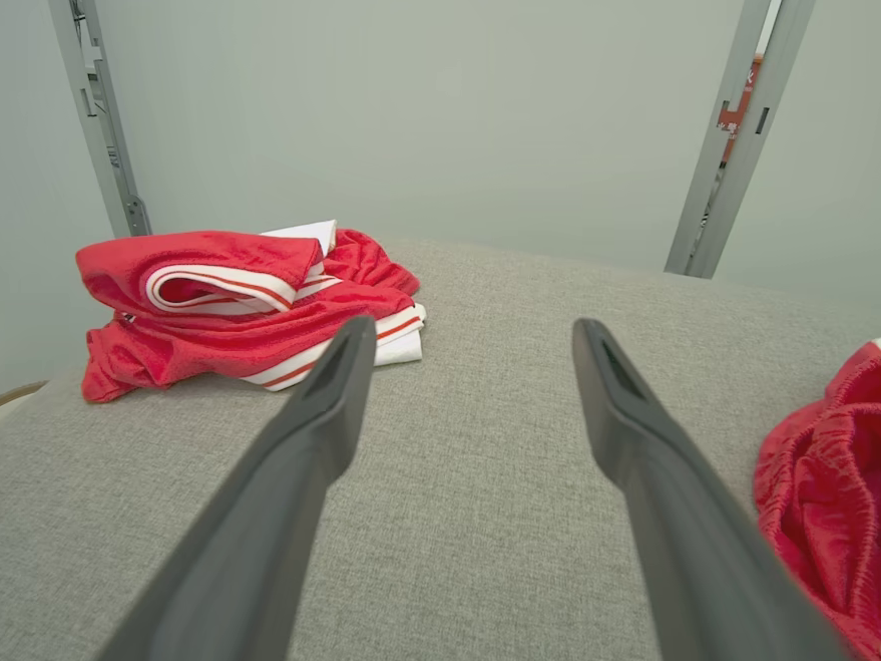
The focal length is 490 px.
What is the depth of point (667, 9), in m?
0.605
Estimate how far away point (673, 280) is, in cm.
45.8
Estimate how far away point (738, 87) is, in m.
0.632
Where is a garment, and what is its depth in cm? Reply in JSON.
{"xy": [234, 301], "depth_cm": 29.0}
